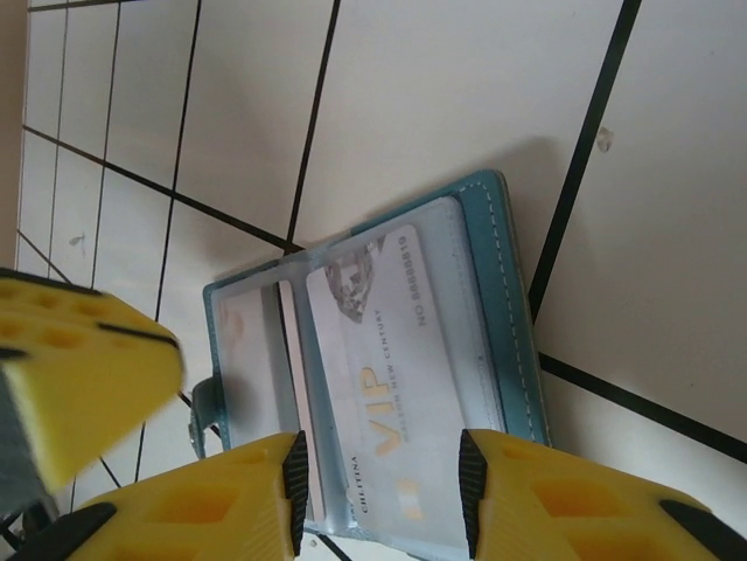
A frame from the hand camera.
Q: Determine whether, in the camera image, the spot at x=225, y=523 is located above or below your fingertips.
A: Below.
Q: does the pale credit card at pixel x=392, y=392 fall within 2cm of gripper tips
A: No.
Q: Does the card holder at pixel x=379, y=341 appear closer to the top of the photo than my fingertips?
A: Yes.
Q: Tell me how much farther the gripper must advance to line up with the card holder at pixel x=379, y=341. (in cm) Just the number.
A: 4.8
